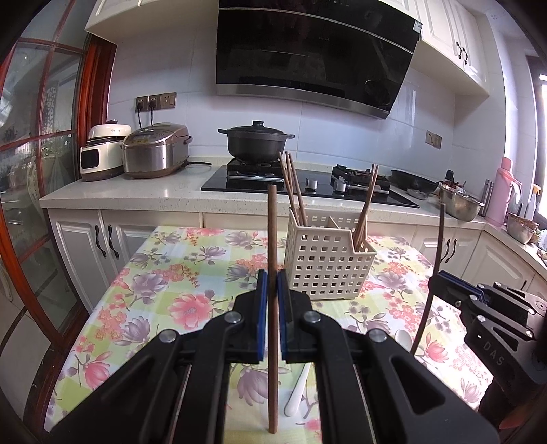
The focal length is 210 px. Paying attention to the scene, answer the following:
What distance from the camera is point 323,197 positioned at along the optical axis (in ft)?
2.108

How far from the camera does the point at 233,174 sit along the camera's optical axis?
73.6 cm

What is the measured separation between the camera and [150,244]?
47.9 centimetres

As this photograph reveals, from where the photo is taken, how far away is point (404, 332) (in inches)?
11.11

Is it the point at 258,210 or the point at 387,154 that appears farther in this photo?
the point at 387,154

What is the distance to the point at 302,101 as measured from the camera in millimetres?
968

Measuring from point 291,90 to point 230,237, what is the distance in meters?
0.757

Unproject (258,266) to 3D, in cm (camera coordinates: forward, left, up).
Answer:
(44.8, 3.1, -9.0)

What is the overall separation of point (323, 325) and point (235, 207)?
0.500 metres

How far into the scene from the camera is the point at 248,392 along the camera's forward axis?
0.198 metres

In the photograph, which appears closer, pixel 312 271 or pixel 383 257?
pixel 312 271

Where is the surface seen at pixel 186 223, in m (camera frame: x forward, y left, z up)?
(0.580, 0.252, 0.004)

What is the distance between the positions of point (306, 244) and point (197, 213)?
379 mm

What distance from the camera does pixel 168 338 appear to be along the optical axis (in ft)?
0.209

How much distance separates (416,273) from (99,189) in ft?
3.477

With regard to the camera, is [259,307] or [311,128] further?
[311,128]

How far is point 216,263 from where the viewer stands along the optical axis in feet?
1.456

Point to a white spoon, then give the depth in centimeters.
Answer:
[299, 393], 19.9 centimeters

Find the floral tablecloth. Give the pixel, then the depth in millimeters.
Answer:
(164, 273), 386 millimeters
